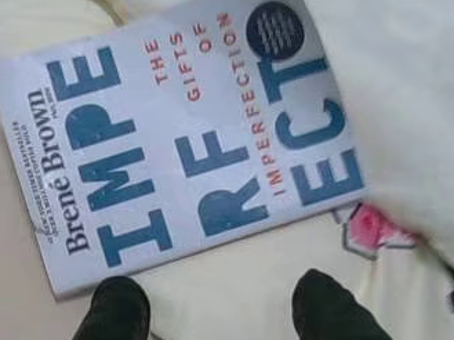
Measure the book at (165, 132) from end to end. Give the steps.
Physical size ≈ 18.9 cm
Edges: (19, 181), (333, 76)
Apparent size = √((333 - 19)² + (181 - 76)²) = 331 px
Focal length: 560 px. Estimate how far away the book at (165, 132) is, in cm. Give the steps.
Distance from the camera = focal length · physical size / apparent size = 560 · 18.9 / 331 = 32.0 cm
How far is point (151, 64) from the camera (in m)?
0.33
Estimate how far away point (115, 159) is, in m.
0.33
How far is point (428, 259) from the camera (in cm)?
33.6
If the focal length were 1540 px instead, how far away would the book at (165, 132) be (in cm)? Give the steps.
Distance from the camera = focal length · physical size / apparent size = 1540 · 18.9 / 331 = 87.9 cm
